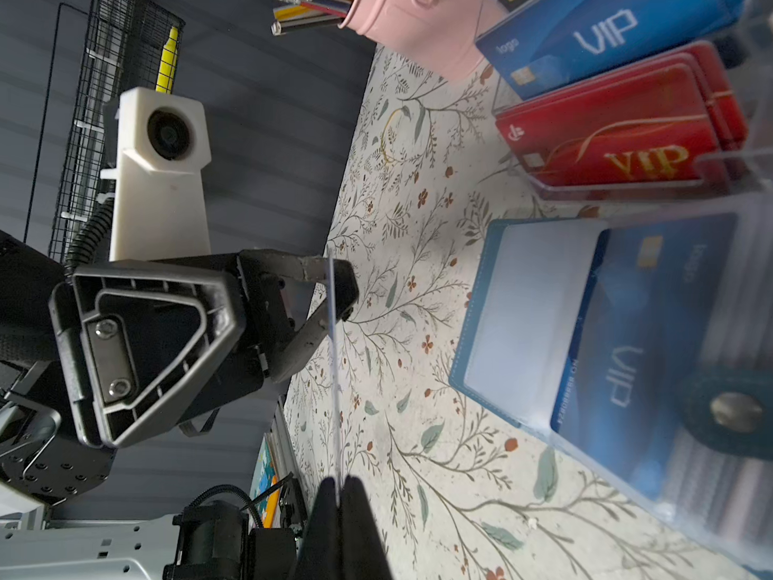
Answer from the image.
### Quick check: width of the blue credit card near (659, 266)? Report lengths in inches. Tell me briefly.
About 1.9 in, judging by the image.

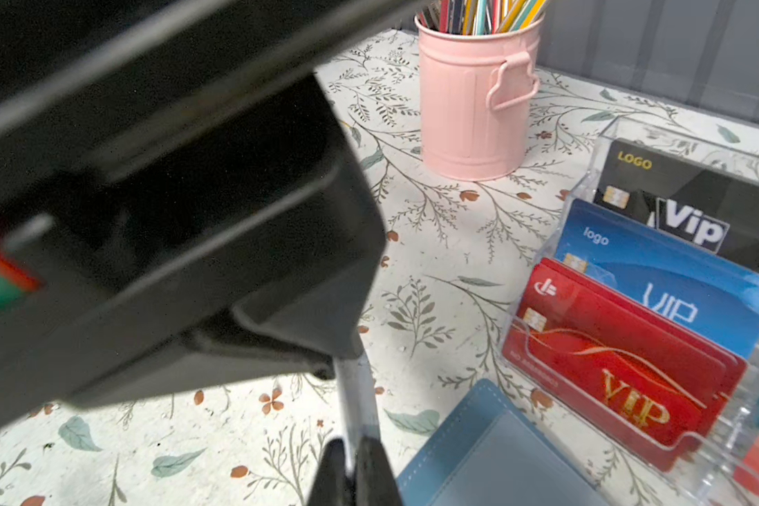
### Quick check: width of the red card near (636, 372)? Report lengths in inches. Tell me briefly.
About 2.3 in, judging by the image.

